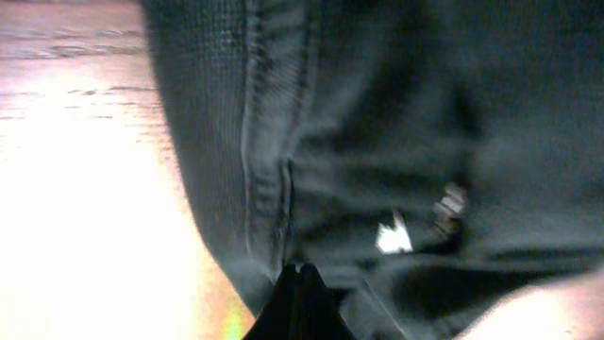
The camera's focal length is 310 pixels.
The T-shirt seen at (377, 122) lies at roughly 0.091 m from the camera.
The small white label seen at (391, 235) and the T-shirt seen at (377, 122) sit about 0.053 m from each other.
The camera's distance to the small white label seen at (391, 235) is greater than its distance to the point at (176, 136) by 0.033 m.
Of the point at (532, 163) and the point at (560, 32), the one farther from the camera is the point at (532, 163).
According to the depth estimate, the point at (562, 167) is 0.111 m from the camera.
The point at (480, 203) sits 0.120 m from the camera.
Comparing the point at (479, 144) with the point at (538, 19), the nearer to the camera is the point at (538, 19).
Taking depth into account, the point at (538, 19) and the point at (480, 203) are 0.070 m apart.
